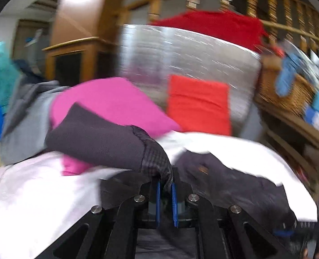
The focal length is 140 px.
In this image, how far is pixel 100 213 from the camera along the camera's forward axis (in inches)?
2.40

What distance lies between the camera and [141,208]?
0.070 meters

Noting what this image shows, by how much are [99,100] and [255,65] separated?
98.1 cm

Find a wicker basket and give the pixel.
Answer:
[300,95]

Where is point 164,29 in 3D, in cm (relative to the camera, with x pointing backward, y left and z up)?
(-70.5, -2.5, 64.0)

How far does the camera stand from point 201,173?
0.346 meters

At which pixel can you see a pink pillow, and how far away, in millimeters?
(109, 99), 399 millimeters

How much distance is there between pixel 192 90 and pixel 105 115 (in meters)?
0.593

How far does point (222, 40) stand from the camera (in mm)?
704

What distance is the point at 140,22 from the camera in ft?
2.546

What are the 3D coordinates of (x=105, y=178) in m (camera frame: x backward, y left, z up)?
(-0.309, 0.136, -0.121)

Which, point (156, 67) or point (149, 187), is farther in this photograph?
point (156, 67)

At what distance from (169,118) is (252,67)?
2.578 feet

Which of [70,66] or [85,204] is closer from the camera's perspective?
[85,204]

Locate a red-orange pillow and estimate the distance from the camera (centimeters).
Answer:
(197, 106), 74.7 centimeters

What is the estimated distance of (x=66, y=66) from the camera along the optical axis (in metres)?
0.626

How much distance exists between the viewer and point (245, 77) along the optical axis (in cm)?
77.3

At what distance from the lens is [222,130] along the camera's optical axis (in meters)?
0.711

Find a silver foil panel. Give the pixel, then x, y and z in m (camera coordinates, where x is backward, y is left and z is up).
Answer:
[186,50], at (-0.765, -0.167, 0.514)

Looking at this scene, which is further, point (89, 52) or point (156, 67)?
point (156, 67)

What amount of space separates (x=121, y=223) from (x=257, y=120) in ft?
4.050
